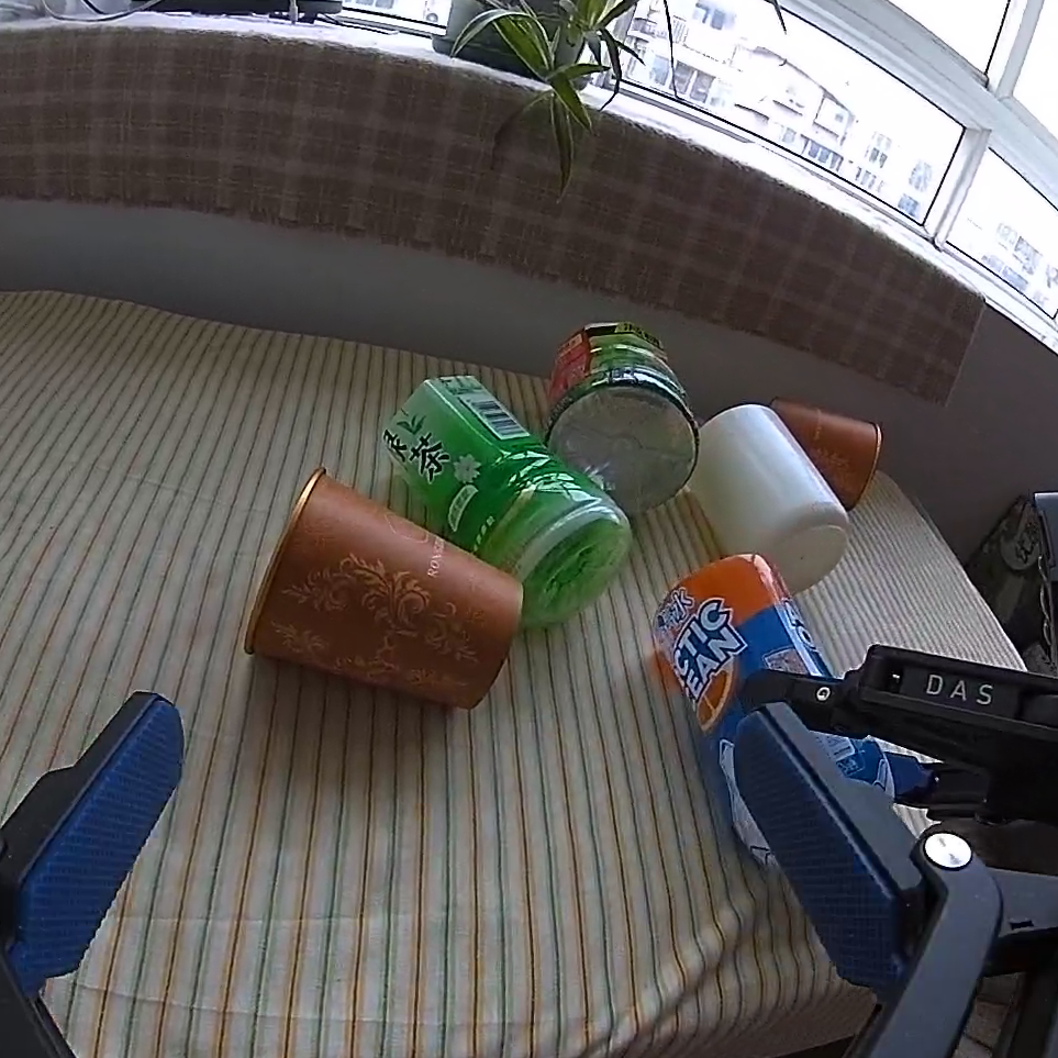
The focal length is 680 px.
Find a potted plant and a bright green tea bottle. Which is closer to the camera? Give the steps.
Potted plant: pixel (556, 29), depth ≈ 35.4 cm
Bright green tea bottle: pixel (489, 480), depth ≈ 28.3 cm
Comparison: 28.3 < 35.4
Answer: bright green tea bottle
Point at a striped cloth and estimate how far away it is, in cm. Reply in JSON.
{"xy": [385, 912], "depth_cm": 19.0}
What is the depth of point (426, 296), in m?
0.480
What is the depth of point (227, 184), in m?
0.408
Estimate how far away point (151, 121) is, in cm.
36.8
